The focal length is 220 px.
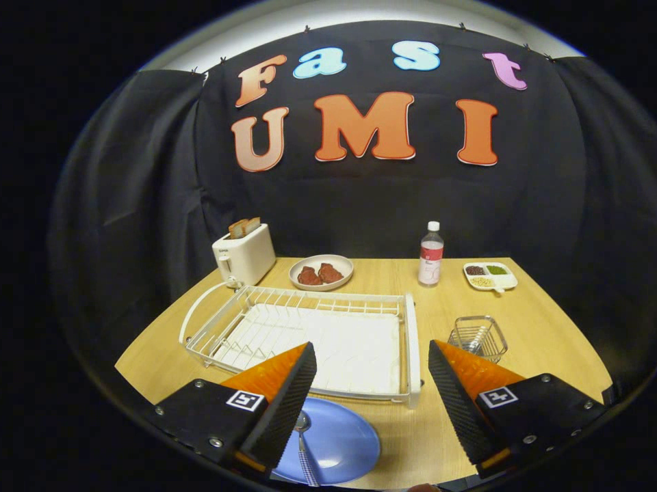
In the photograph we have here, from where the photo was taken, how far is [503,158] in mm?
527

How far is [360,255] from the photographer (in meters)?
0.821

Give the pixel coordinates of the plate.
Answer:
[336, 445]

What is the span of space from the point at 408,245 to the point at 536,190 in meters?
0.562

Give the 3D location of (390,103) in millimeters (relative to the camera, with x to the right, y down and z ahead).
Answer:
(172, -540, 569)

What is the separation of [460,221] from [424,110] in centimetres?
45.7

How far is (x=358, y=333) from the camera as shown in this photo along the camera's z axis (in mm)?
403

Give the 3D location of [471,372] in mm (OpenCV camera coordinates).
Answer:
(71, 76, 80)

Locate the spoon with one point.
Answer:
(303, 437)

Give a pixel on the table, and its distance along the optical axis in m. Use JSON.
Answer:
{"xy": [540, 328], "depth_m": 0.275}

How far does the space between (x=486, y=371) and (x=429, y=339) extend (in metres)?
0.329

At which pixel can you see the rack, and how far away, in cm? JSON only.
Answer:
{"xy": [308, 335], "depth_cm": 41.1}

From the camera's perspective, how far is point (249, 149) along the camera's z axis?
0.777 m

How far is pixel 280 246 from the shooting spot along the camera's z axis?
91.2 centimetres

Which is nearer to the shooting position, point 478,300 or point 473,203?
point 478,300

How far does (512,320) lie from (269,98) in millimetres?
1112

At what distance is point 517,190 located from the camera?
0.550 m

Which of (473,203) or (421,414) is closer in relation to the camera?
(421,414)

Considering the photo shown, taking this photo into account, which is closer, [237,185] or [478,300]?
[478,300]

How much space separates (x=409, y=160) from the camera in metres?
0.639

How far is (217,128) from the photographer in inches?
29.69
